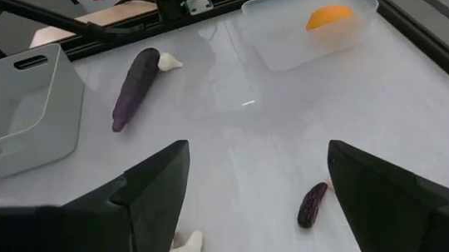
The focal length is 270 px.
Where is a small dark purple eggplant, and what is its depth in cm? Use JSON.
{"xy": [308, 210], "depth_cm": 28.1}
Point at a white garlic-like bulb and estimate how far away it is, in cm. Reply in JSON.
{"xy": [168, 63], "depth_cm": 47.3}
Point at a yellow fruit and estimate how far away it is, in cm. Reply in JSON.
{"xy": [328, 14], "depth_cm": 42.6}
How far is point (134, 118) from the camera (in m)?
0.428
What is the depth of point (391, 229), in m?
0.070
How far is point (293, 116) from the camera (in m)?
0.379
